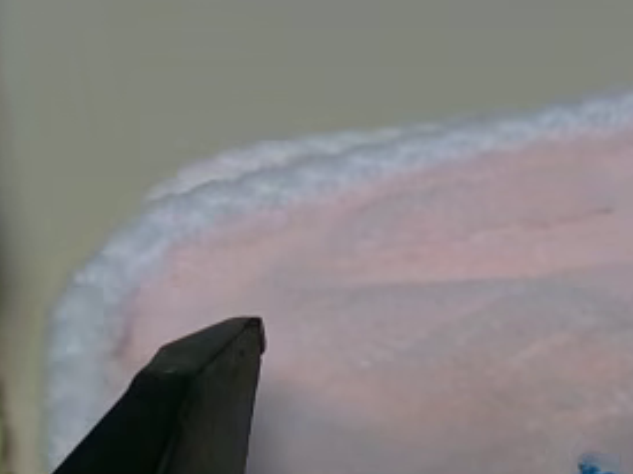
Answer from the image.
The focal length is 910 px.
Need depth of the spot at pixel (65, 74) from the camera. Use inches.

Approximately 9.9in

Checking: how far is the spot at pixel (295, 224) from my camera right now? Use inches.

Approximately 7.2in

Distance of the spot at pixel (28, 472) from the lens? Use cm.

Approximately 18.4cm

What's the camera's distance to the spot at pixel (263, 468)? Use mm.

Approximately 168mm

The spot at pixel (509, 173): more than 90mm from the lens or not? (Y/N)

Y

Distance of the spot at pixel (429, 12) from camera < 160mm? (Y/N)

N

